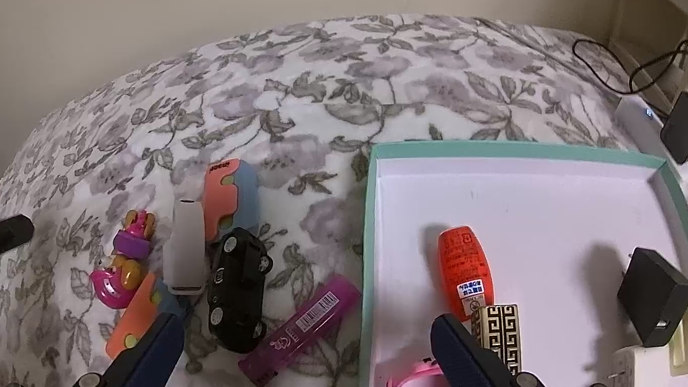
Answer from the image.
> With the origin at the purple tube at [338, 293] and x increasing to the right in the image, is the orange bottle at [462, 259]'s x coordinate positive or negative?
positive
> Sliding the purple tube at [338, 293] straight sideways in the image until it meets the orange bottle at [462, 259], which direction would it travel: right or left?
right
